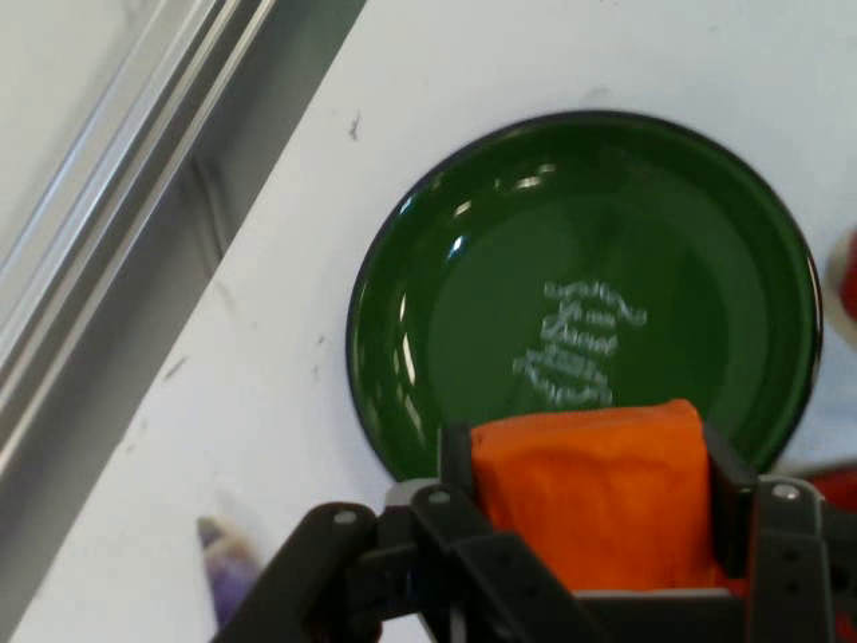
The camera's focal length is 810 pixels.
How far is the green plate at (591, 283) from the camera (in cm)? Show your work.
Actual size ~ 22.2 cm
Opposite edges: (351, 299), (817, 287)
Apparent size = sqrt((817 - 351)**2 + (299 - 287)**2) = 466 px
Depth = focal length * actual size / apparent size = 810 * 22.2 / 466 = 38.6 cm
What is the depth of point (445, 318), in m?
0.44
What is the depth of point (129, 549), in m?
0.48
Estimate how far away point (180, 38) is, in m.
0.58
